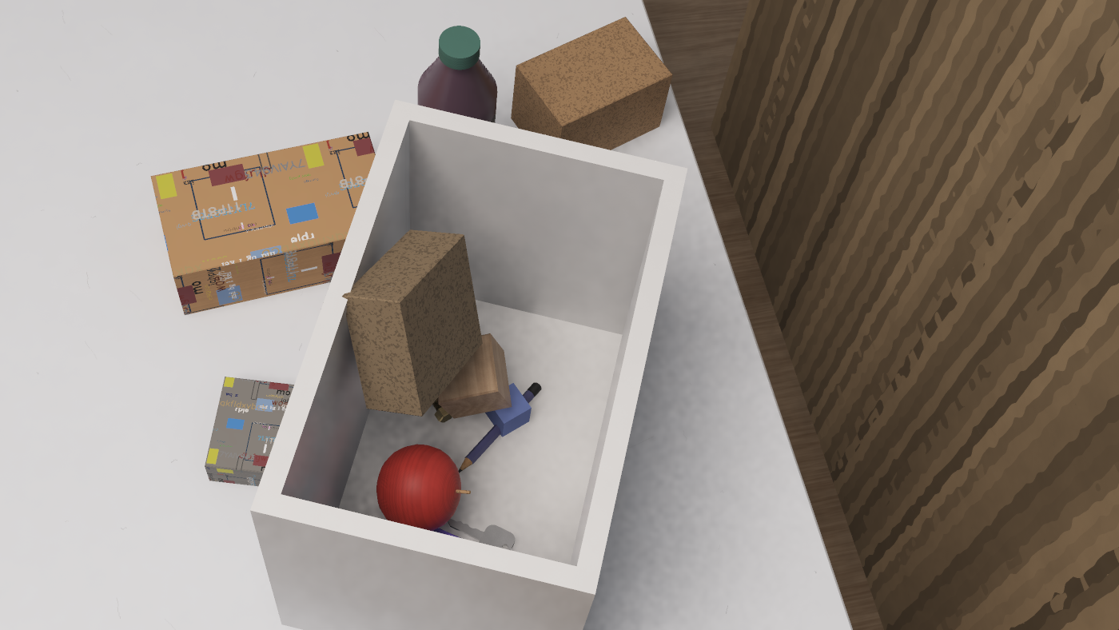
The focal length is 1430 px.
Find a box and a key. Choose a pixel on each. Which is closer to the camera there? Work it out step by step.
Box: at (413, 321), depth ~ 88.0 cm
Key: at (487, 536), depth ~ 103.6 cm
Compare the depths: 88.0 < 103.6
Closer to the camera: box
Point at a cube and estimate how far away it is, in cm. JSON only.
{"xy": [479, 383], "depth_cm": 102.3}
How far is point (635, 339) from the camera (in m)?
0.88
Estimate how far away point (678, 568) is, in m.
1.04
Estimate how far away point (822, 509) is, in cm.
199.1
